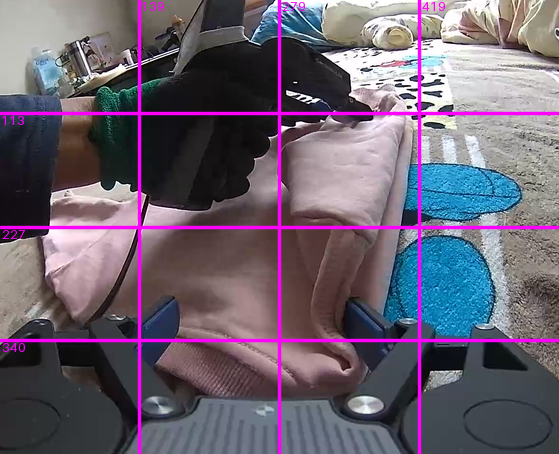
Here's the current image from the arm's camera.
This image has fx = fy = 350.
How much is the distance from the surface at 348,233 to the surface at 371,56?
~32.7 inches
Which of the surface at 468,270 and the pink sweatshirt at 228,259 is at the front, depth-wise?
The surface at 468,270 is closest.
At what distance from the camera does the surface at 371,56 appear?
It's about 32.3 inches away.
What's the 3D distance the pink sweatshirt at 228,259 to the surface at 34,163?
I get 5.2 inches.
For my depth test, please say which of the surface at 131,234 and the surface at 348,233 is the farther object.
The surface at 131,234 is further away.
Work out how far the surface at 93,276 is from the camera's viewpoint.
Estimated at 9.8 inches.
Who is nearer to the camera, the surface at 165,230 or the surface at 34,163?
That's the surface at 34,163.
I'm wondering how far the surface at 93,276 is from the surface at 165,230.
Looks like 2.8 inches.
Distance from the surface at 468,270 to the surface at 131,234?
About 10.2 inches.
